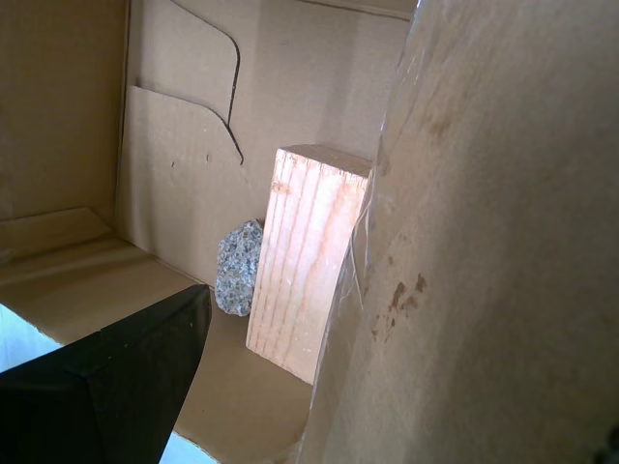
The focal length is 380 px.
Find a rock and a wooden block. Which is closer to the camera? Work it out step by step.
Rock: pixel (239, 248), depth: about 23.5 cm
Wooden block: pixel (319, 181), depth: about 17.4 cm
Compare the depths: 17.4 < 23.5
Closer to the camera: wooden block
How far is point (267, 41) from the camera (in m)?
0.215
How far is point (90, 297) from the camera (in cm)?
23.7
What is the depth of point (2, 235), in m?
0.233
